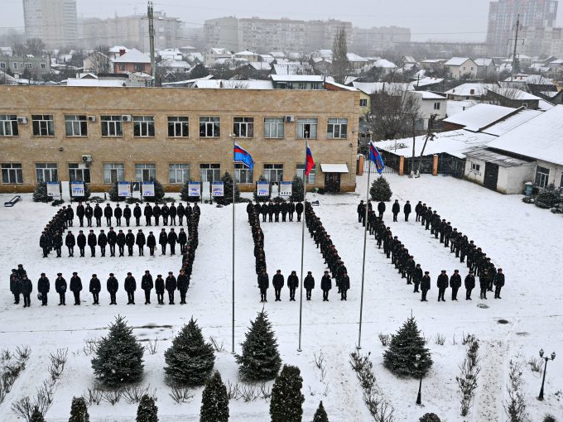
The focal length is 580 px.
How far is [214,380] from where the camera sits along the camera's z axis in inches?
437

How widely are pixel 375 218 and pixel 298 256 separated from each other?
15.3ft

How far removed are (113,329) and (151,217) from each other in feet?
44.0

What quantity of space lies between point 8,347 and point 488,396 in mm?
11463

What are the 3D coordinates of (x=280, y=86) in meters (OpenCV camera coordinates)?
(-0.09, -9.16, 42.62)

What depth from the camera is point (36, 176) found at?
3112 cm

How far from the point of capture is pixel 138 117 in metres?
31.3

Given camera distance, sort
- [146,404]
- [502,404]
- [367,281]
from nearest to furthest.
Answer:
1. [146,404]
2. [502,404]
3. [367,281]

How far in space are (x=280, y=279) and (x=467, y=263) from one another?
7.50 m

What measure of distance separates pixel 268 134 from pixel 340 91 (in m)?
4.68

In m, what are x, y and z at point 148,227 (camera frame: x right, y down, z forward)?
(-5.77, 0.70, 25.15)

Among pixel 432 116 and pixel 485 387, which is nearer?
pixel 485 387

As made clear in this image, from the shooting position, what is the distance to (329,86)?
39.2 metres

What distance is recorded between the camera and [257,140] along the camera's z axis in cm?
3224

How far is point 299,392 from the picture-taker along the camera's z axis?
1129 centimetres

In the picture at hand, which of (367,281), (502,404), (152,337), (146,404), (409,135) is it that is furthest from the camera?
(409,135)

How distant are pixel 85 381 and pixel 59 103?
70.1 feet

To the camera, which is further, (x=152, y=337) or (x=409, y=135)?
(x=409, y=135)

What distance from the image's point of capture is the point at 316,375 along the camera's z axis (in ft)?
44.0

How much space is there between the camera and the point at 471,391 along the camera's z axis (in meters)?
12.8

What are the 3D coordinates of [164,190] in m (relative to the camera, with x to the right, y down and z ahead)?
(-6.40, -1.11, 31.66)

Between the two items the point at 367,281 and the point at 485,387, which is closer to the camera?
the point at 485,387

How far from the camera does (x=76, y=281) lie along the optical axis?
55.0ft
